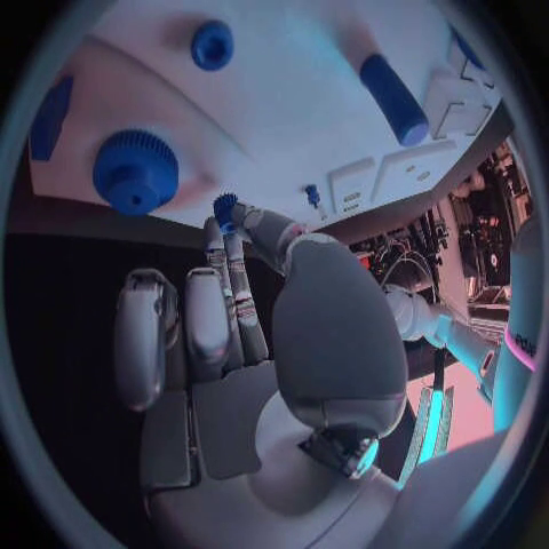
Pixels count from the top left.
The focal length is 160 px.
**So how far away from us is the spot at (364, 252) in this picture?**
136.5 cm.

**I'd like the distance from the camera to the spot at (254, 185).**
13.9 cm.

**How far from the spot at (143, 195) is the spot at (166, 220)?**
8.1 cm.

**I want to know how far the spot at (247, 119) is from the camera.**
6.8 cm.

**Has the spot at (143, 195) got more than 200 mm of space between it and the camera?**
Nope.

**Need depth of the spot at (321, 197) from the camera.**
18.4 cm.

